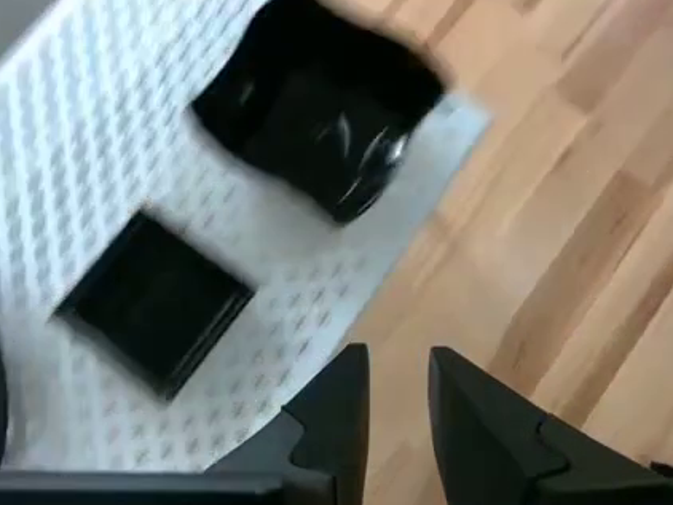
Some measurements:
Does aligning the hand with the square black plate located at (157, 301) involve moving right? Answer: no
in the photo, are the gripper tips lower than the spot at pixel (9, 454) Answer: no
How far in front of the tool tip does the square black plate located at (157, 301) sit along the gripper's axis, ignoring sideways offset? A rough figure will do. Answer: 11cm
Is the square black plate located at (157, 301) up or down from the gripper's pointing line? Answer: down
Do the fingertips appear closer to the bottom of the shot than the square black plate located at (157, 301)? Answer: yes
